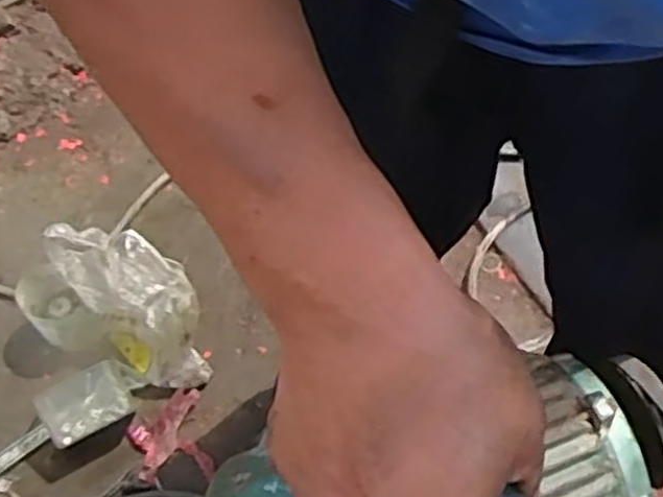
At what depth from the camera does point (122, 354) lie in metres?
1.267

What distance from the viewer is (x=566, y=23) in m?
0.282

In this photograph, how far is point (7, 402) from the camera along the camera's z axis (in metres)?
1.326

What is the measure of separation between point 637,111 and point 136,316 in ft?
3.055

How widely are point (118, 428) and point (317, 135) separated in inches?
43.77

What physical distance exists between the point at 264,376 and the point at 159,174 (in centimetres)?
45.9

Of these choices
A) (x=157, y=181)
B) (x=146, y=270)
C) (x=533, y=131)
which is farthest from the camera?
(x=157, y=181)

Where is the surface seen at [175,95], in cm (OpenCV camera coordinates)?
(-4.6, -4.5, 24.5)

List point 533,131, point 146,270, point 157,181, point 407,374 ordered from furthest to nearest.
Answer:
point 157,181
point 146,270
point 533,131
point 407,374

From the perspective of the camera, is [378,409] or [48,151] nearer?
[378,409]

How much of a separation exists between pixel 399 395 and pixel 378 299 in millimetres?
30

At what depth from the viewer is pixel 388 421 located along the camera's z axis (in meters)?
0.243

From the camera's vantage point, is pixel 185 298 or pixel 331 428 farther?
pixel 185 298

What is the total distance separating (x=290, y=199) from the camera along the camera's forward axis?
0.236m

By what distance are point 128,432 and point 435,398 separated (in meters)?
1.091

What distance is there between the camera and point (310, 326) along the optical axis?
0.249 m

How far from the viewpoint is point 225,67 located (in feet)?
0.786

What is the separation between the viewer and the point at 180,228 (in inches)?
55.78

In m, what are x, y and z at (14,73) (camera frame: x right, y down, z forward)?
(-0.593, -0.326, 1.586)

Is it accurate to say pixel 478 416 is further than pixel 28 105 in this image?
No

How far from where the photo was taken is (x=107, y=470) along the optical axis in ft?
4.032

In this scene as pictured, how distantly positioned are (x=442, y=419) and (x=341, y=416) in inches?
1.27

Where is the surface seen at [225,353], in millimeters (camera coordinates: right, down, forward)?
(-165, 164, 1268)
